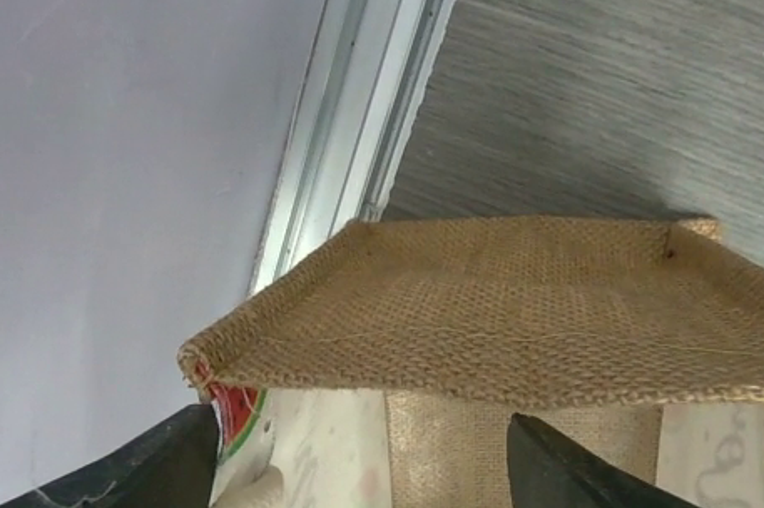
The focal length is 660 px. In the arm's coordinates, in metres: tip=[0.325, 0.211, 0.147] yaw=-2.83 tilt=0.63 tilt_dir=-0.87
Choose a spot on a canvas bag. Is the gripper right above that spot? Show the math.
Canvas bag: at (718, 381)
Where the gripper would land: (450, 296)
Offset right in the image ≈ 0.069 m
Offset up in the image ≈ 0.022 m, after correcting for the viewing angle (in raw pixels, the point is below the landing spot)
Image right, in the arm's axes = (cos(yaw), sin(yaw)) = (cos(-2.83), sin(-2.83)) = (-0.952, -0.307)
Image up, in the arm's axes = (-sin(yaw), cos(yaw)) = (0.307, -0.952)
Move = offset right × image right + offset up × image up = 0.069 × (-0.952, -0.307) + 0.022 × (0.307, -0.952) = (-0.059, -0.042) m
Goal = tip + move = (0.325, 0.211) + (-0.059, -0.042) = (0.266, 0.169) m
Length of the move = √((-0.059)² + (-0.042)²) = 0.072 m
Lined up (within 0.02 m)? 0.072 ≥ 0.02, so no
